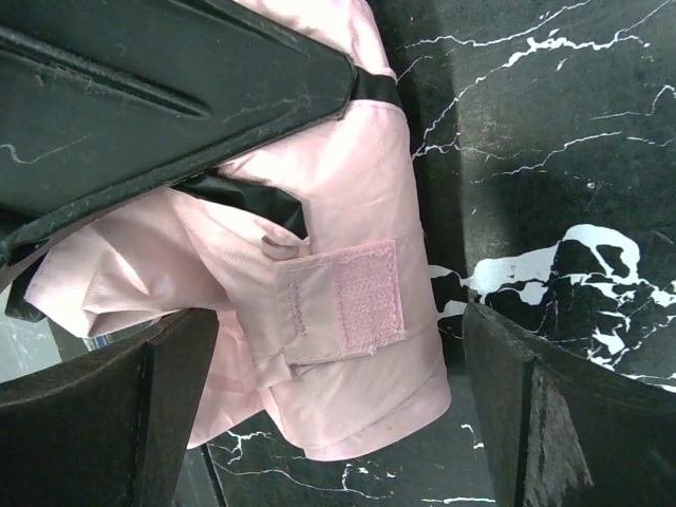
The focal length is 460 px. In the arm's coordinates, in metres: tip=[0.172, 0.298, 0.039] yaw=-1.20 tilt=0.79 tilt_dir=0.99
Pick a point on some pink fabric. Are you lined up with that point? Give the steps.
Pink fabric: pixel (331, 359)
Going straight down, the gripper lands at: (336, 312)
Gap right in the picture ≈ 0.012 m
Gap up in the picture ≈ -0.005 m
Picture right, in the arm's axes = (cos(yaw), sin(yaw)) = (cos(-1.20), sin(-1.20)) = (0.362, -0.932)
Picture up, in the arm's axes = (-sin(yaw), cos(yaw)) = (0.932, 0.362)
Move = gap right × picture right + gap up × picture up = 0.012 × (0.362, -0.932) + (-0.005) × (0.932, 0.362) = (0.000, -0.013) m
Goal = tip + move = (0.172, 0.298) + (0.000, -0.013) = (0.172, 0.285) m
Distance to move = √(0.000² + (-0.013)²) = 0.013 m
Lined up (within 0.02 m)? 0.013 < 0.02, so yes
